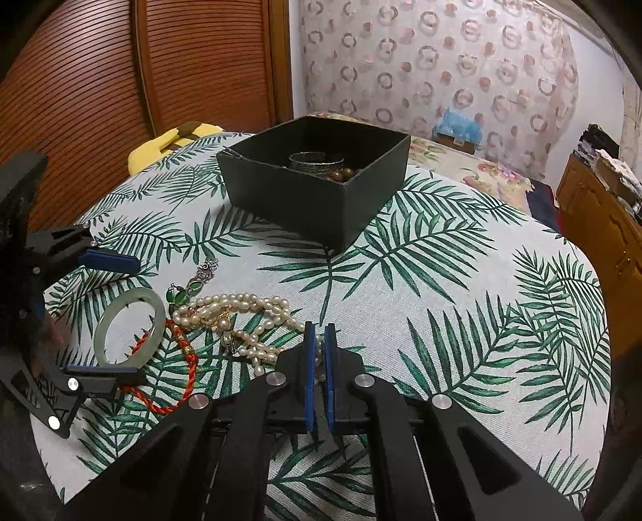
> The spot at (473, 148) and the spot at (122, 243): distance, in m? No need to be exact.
1.97 metres.
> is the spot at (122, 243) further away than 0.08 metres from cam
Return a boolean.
True
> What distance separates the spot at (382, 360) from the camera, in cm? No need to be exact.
12 centimetres.
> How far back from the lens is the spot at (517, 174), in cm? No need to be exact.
92 centimetres.
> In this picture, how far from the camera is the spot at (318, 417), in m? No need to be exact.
0.11 metres.
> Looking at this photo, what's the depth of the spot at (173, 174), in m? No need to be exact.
0.30 metres.
